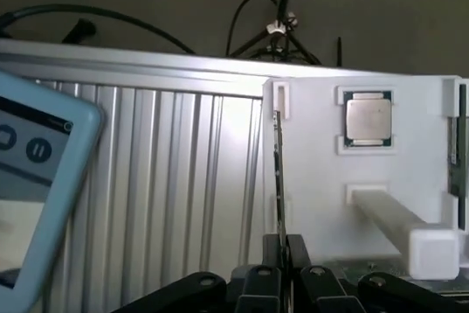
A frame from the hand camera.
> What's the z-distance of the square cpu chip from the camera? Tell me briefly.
From the viewpoint of this photo, the square cpu chip is 0.322 meters away.
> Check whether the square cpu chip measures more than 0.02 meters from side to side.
Yep
